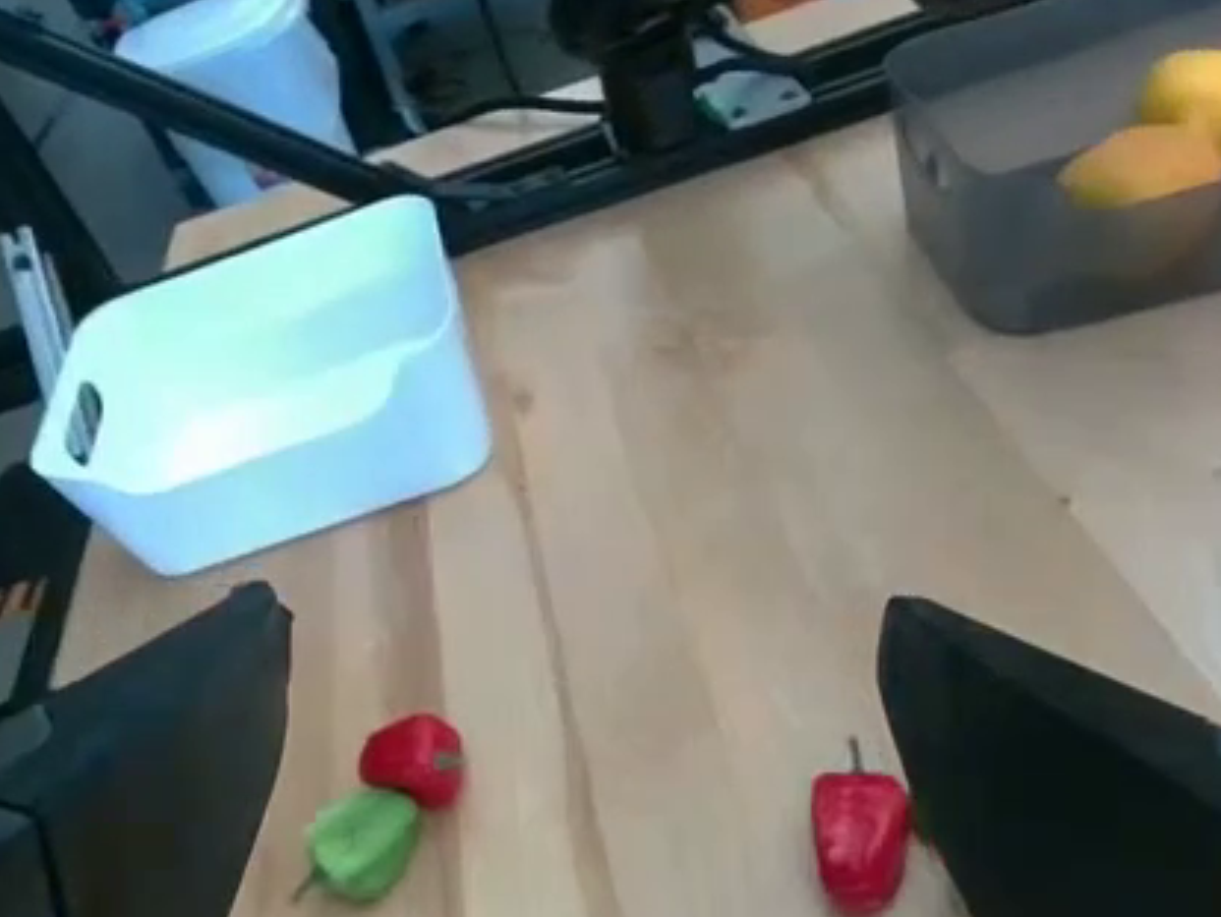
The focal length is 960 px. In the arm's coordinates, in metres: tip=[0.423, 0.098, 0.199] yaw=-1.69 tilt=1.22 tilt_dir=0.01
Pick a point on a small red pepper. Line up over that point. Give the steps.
Small red pepper: at (408, 756)
Spot straight below the gripper: below the image
Error right in the image ≈ -0.112 m
Error up in the image ≈ 0.103 m
Image right, in the arm's axes = (cos(yaw), sin(yaw)) = (cos(-1.69), sin(-1.69)) = (-0.119, -0.993)
Image up, in the arm's axes = (-sin(yaw), cos(yaw)) = (0.993, -0.119)
Move = error right × image right + error up × image up = -0.112 × (-0.119, -0.993) + 0.103 × (0.993, -0.119) = (0.116, 0.099) m
Target = tip + move = (0.423, 0.098) + (0.116, 0.099) = (0.539, 0.197) m
Distance to move = √(0.116² + 0.099²) = 0.153 m
Lined up to begin with (within 0.02 m)? 0.153 ≥ 0.02, so no
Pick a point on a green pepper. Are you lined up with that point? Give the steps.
Green pepper: at (364, 835)
Spot straight below the gripper: below the image
Error right in the image ≈ -0.126 m
Error up in the image ≈ 0.080 m
Image right, in the arm's axes = (cos(yaw), sin(yaw)) = (cos(-1.69), sin(-1.69)) = (-0.119, -0.993)
Image up, in the arm's axes = (-sin(yaw), cos(yaw)) = (0.993, -0.119)
Move = error right × image right + error up × image up = -0.126 × (-0.119, -0.993) + 0.080 × (0.993, -0.119) = (0.094, 0.116) m
Target = tip + move = (0.423, 0.098) + (0.094, 0.116) = (0.517, 0.214) m
Distance to move = √(0.094² + 0.116²) = 0.149 m
Lined up (within 0.02 m)? 0.149 ≥ 0.02, so no
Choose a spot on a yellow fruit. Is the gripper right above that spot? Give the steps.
Yellow fruit: at (1201, 92)
Spot straight below the gripper: below the image
Error right in the image ≈ 0.238 m
Error up in the image ≈ 0.327 m
Image right, in the arm's axes = (cos(yaw), sin(yaw)) = (cos(-1.69), sin(-1.69)) = (-0.119, -0.993)
Image up, in the arm's axes = (-sin(yaw), cos(yaw)) = (0.993, -0.119)
Move = error right × image right + error up × image up = 0.238 × (-0.119, -0.993) + 0.327 × (0.993, -0.119) = (0.296, -0.275) m
Target = tip + move = (0.423, 0.098) + (0.296, -0.275) = (0.719, -0.177) m
Distance to move = √(0.296² + (-0.275)²) = 0.404 m
Lined up (within 0.02 m)? 0.404 ≥ 0.02, so no
